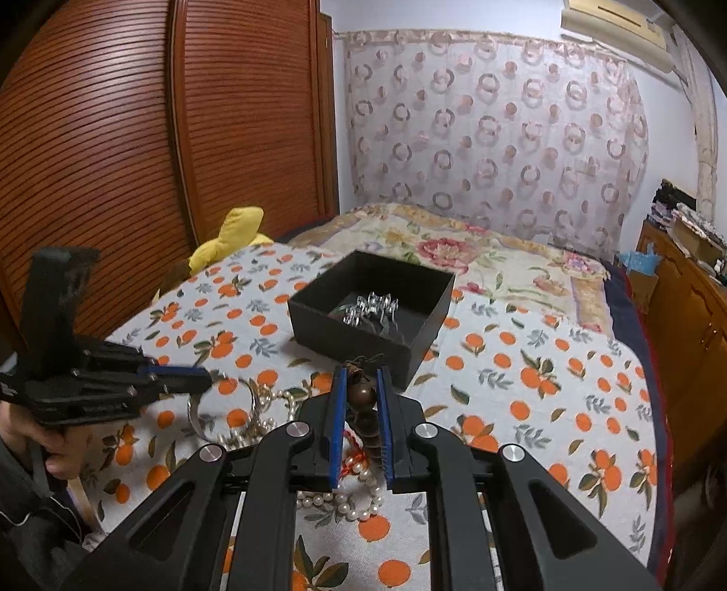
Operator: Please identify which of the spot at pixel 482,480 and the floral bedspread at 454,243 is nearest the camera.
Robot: spot at pixel 482,480
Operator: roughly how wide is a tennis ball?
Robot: a tennis ball is about 6.7 cm across.
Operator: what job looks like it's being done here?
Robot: putting jewelry in a box
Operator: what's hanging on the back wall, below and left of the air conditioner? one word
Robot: curtain
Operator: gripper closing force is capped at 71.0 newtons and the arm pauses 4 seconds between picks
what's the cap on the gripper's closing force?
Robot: the closing force is capped at 71.0 newtons.
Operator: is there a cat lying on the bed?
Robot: no, there's no cat
